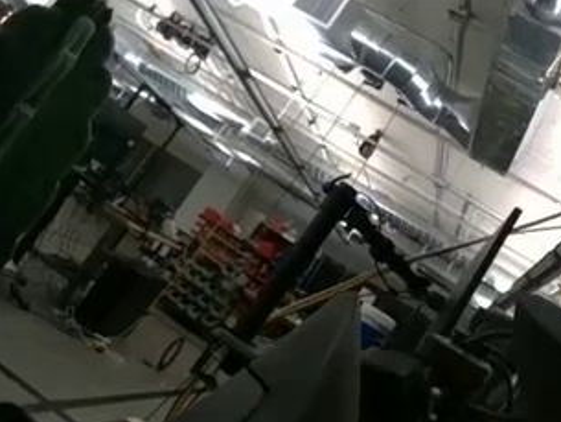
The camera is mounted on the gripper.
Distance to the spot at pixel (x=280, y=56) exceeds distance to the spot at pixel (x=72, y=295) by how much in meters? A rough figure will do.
about 0.8 m
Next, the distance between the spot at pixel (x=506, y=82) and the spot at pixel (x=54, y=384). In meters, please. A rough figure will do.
about 2.5 m
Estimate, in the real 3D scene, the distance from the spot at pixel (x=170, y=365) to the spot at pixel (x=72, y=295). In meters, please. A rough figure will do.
about 0.7 m
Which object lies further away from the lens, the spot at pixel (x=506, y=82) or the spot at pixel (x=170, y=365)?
the spot at pixel (x=170, y=365)
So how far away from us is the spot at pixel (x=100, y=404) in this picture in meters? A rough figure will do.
about 3.0 m
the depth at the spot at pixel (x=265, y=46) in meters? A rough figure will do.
about 4.7 m
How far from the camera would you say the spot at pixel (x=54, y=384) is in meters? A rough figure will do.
about 2.9 m
